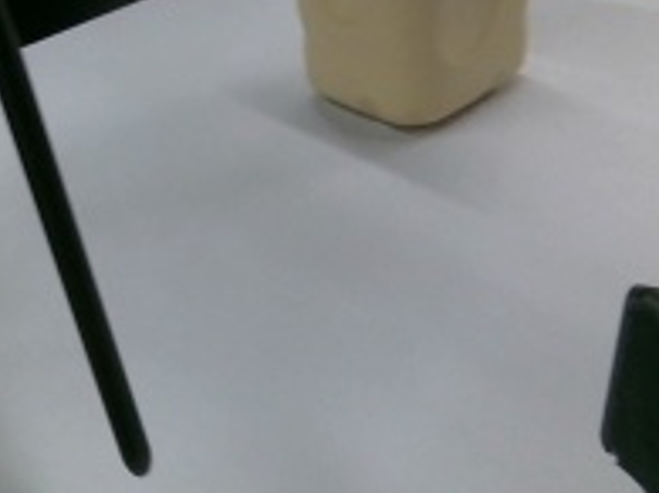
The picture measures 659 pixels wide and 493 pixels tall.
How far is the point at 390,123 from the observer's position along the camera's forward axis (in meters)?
0.342

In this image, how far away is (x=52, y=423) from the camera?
221mm

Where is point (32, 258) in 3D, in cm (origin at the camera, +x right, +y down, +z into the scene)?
(-12.4, 0.5, 29.1)

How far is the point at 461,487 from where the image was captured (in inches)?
7.80

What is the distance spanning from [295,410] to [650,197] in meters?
0.154

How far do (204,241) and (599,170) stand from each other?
153 millimetres

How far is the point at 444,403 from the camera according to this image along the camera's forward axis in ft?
0.721

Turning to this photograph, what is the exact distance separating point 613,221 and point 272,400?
0.452 feet

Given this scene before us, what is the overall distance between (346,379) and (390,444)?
2.7 centimetres

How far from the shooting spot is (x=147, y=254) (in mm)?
286

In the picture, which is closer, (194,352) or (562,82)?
(194,352)

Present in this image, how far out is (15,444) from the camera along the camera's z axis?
216 millimetres

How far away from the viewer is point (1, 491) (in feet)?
0.664

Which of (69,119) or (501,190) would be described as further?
(69,119)

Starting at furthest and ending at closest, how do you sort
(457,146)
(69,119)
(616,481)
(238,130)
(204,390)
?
1. (69,119)
2. (238,130)
3. (457,146)
4. (204,390)
5. (616,481)

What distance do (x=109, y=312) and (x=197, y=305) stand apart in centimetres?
3.3

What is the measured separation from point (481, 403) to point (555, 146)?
138 millimetres

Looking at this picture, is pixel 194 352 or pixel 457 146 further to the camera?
pixel 457 146

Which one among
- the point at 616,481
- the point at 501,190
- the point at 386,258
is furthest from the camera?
the point at 501,190

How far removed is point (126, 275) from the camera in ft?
0.907

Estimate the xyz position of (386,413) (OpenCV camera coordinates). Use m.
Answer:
(0.016, 0.048, 0.218)

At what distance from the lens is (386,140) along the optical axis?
33.5cm

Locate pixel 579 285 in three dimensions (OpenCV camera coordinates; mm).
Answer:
(78, 13, 254)
